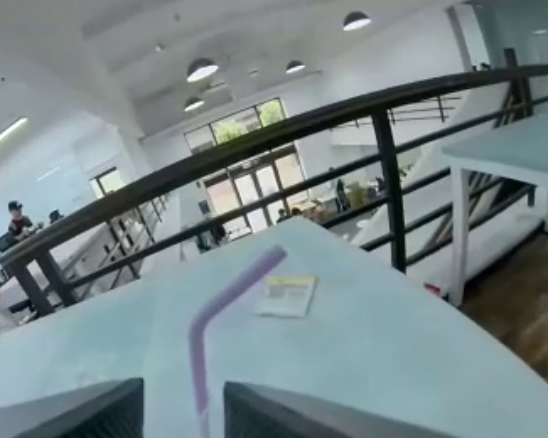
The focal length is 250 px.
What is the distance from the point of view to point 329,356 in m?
0.287

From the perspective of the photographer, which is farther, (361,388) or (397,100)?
(397,100)

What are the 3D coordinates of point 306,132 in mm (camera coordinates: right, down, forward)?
(116, -295, 905)

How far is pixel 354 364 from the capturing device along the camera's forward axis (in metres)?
0.268

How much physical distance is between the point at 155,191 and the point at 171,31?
16.513 ft

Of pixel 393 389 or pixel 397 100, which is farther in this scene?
pixel 397 100

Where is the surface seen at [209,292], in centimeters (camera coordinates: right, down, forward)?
(-12.6, 14.9, 49.7)

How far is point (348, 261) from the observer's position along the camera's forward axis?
0.467 m

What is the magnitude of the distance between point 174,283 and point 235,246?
7.68 inches

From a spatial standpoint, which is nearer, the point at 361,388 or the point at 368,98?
the point at 361,388

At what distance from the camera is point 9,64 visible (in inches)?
38.28

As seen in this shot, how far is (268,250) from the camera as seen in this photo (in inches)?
23.73

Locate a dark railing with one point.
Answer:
[333,144]

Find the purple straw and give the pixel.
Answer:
[198, 341]

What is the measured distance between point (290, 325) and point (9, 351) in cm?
81.3

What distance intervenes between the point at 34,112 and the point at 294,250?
5.500 meters

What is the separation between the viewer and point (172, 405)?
252 mm

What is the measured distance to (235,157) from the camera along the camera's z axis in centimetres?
85.0

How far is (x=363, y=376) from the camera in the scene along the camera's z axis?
0.823 feet
